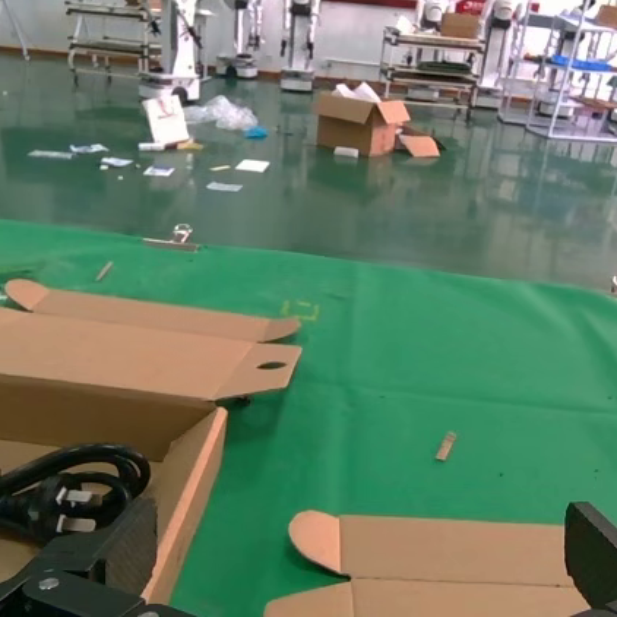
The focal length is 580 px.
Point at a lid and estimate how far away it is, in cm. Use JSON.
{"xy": [37, 298], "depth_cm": 58.5}
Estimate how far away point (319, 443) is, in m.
0.435
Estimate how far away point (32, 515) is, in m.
0.313
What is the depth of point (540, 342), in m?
0.603
